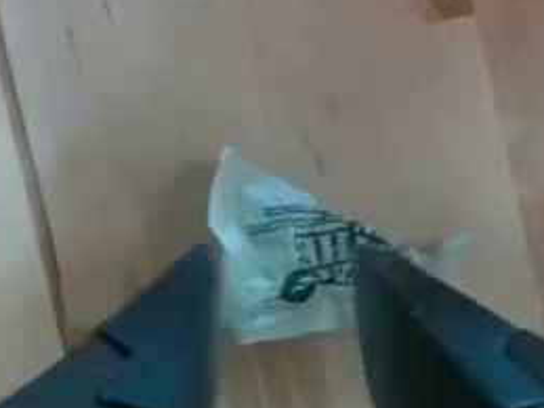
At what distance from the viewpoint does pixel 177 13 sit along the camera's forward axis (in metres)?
0.110

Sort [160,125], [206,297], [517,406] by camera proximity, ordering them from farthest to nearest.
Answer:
[160,125] → [206,297] → [517,406]

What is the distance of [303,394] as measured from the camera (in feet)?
0.384

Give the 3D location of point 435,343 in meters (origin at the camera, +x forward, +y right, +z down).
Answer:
(0.079, 0.018, 0.016)

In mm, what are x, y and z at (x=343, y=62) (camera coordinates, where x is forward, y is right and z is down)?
(116, 12, -24)

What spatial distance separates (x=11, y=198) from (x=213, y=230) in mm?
32

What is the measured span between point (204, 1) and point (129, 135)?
25mm

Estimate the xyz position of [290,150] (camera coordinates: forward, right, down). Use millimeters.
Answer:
(115, 3, -9)

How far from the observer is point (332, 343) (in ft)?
0.386

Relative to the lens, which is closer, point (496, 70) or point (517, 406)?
point (517, 406)

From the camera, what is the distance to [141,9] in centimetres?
10.9

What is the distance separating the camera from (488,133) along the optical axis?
0.122 metres

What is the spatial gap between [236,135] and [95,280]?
0.107 ft

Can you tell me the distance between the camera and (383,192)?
118mm

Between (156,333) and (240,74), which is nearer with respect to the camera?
(156,333)

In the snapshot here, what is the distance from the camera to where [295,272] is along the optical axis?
108mm

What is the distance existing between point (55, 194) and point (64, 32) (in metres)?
0.026

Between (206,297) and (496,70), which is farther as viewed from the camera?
(496,70)

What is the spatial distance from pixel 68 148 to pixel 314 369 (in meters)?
0.055

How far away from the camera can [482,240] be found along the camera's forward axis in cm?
12.2

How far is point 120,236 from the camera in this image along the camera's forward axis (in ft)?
0.361

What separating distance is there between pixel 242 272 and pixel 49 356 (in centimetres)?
3.4

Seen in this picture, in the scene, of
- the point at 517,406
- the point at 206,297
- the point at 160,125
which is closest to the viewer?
the point at 517,406
